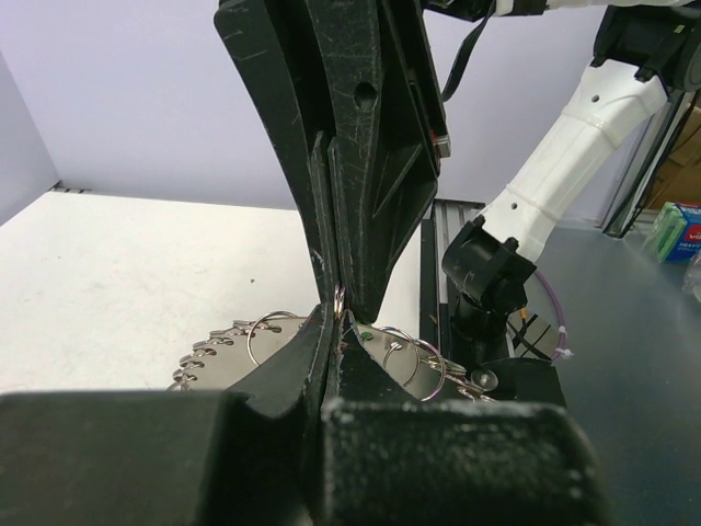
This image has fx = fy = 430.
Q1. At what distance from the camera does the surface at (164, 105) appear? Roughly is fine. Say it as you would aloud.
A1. twenty-nine inches

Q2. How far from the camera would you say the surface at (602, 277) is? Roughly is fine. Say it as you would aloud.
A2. twenty-five inches

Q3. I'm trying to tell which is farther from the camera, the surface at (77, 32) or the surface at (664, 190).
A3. the surface at (664, 190)

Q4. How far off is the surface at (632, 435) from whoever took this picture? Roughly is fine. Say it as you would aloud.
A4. seventeen inches

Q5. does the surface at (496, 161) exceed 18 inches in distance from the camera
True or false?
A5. true

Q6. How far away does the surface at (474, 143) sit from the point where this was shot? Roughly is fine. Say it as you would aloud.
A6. twenty-seven inches

